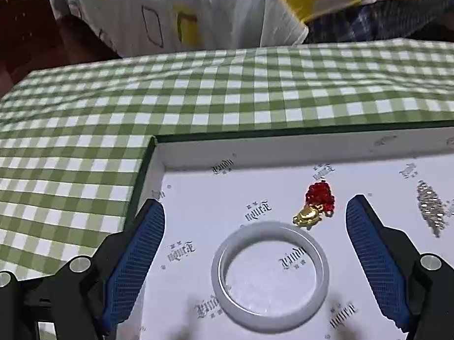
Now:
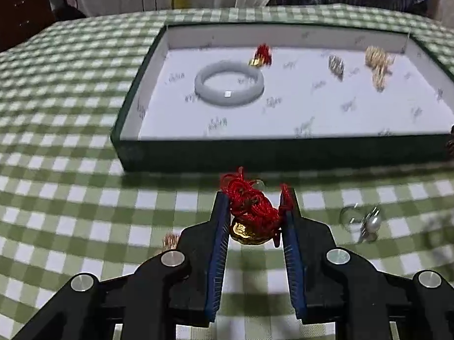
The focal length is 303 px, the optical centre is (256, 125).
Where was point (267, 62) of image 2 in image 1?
[327, 209]
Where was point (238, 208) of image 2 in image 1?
moved
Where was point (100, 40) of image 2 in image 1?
[71, 132]
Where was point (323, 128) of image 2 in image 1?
out of view
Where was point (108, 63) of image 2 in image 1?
[80, 194]
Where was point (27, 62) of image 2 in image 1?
out of view
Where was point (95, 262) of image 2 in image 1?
out of view
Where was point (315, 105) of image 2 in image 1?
hidden
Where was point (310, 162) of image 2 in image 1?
out of view
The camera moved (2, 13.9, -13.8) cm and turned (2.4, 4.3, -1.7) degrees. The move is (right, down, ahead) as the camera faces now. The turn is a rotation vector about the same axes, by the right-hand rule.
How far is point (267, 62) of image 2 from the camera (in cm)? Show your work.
Match in image 1: (327, 209)
Lens distortion: small
With the camera's turn undone = (327, 209) rotated by (-2.4, -4.3, 1.7) degrees = (301, 223)
Disparity in y = 223 - 62 = 161 px
Pixels from centre = 223 - 125 = 98 px
Depth = (focal length * move down - pixels from centre * move ahead) / disparity = (303 * 13.9 - 98 * (-13.8)) / 161 = (4211.7 - (-1352.4)) / 161 = 5564.1 / 161 = 34.6 cm
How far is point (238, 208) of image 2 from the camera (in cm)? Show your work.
Match in image 1: it moved, so can't triangulate
Depth by eye ≈ 11.7 cm
